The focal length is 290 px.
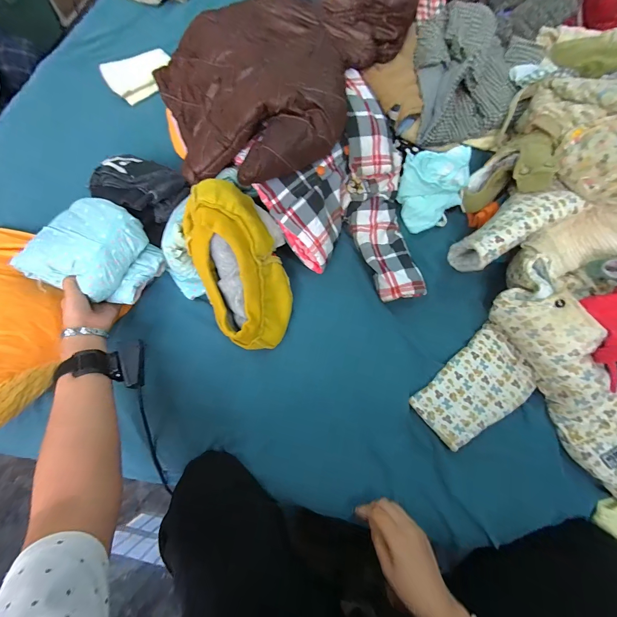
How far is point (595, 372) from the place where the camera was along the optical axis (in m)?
0.421

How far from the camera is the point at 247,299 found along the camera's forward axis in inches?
17.73

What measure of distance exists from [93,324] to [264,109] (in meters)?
0.421

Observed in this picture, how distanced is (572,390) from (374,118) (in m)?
0.547

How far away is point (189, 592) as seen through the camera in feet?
1.266

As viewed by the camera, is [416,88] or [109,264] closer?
[109,264]

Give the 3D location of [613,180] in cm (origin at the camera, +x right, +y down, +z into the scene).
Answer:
(46.1, -19.3, 43.3)

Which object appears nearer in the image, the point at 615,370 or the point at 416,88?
the point at 615,370

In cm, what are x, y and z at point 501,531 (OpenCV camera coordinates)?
(29.8, 34.3, 44.1)

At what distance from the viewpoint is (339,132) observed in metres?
0.451

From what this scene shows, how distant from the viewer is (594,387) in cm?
42.5

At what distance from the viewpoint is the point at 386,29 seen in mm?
514

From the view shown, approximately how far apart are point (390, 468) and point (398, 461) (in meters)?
0.017

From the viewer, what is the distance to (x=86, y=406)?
35.5 centimetres

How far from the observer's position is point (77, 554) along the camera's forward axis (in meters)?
0.248

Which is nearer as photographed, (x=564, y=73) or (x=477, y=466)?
(x=477, y=466)

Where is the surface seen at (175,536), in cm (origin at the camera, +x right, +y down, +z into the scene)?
(-18.9, 32.3, 40.7)

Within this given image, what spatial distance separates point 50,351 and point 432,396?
0.595 meters

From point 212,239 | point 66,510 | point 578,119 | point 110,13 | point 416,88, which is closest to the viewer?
point 66,510

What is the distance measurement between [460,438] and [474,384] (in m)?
0.088

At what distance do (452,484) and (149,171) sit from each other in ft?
2.432

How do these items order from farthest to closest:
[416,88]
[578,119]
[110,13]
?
[110,13]
[416,88]
[578,119]

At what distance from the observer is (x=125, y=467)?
444mm
